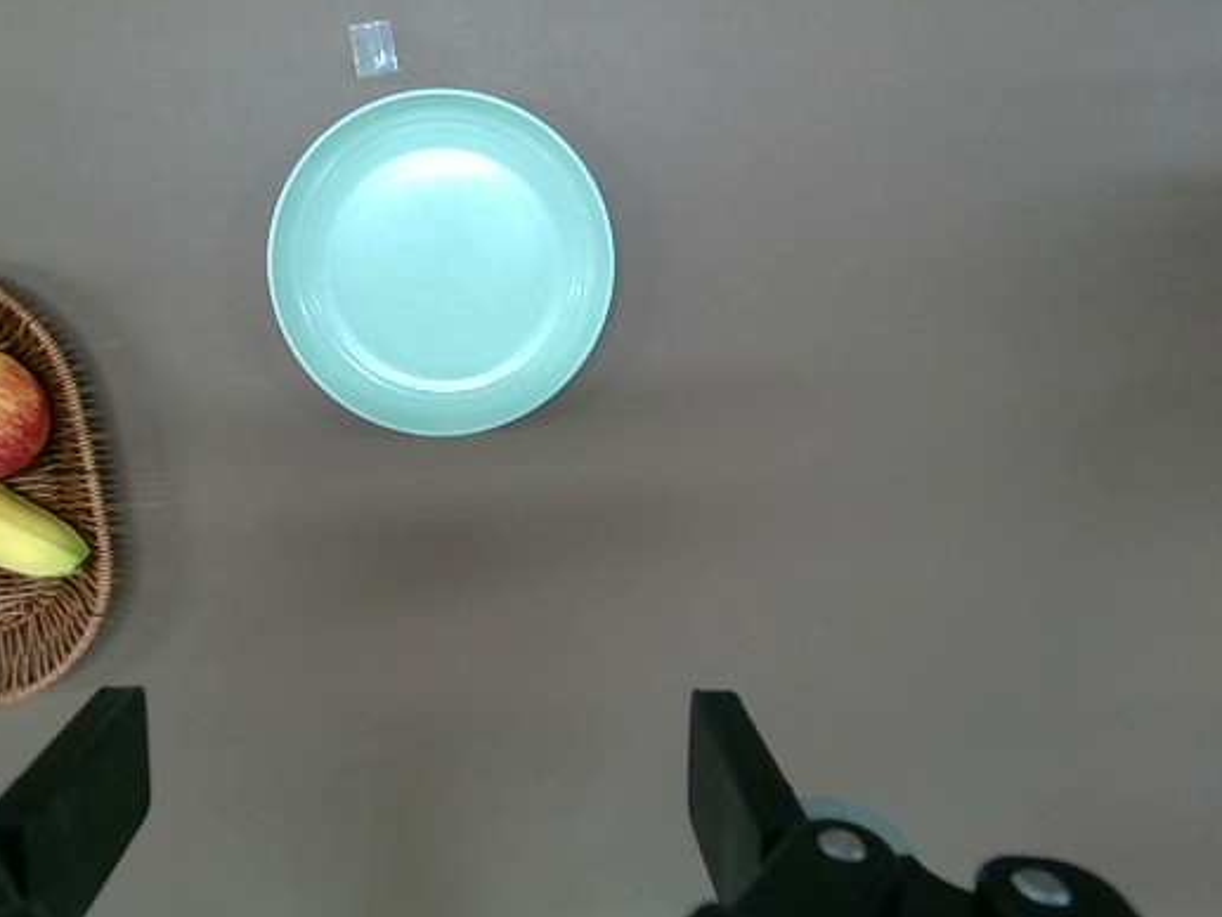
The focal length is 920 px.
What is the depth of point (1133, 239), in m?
0.541
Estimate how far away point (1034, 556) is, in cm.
57.4
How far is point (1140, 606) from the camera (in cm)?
57.8
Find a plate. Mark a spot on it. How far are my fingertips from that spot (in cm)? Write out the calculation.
Where the fingertips would meet: at (422, 708), depth ≈ 16.4 cm
Plate: at (438, 239), depth ≈ 54.0 cm
Ahead = object depth − fingertip depth = 54.0 − 16.4 = 37.6 cm
Right of the fingertips ≈ -1.4 cm
Down from the fingertips ≈ -13.4 cm
Total distance = √(ahead² + right² + down²) = √(37.6² + (-1.4)² + (-13.4)²) = 39.9 cm
